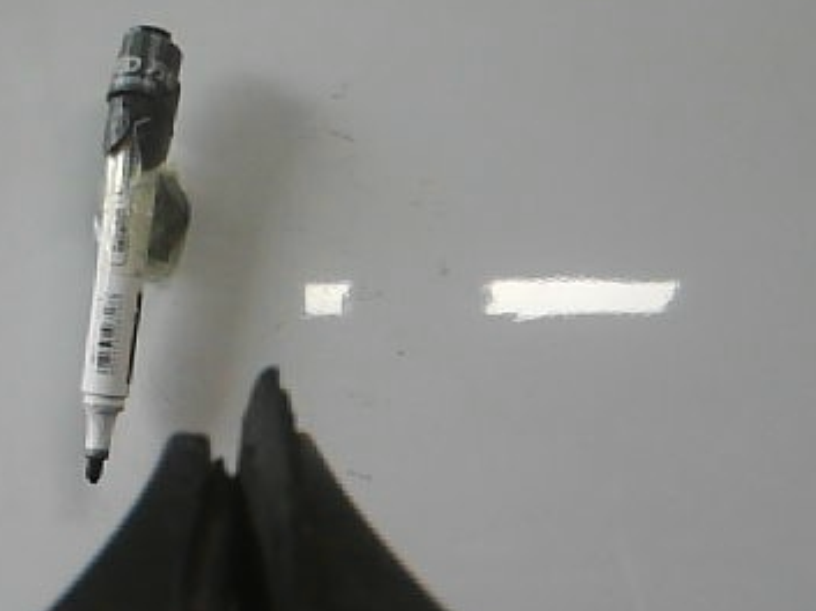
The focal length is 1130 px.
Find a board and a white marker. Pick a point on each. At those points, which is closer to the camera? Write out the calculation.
Board: at (659, 28), depth ≈ 37.6 cm
White marker: at (121, 283), depth ≈ 34.1 cm
Depths: 34.1 < 37.6
Closer: white marker
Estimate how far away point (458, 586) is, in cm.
35.7
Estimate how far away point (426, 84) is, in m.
0.373
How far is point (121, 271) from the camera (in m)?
0.341
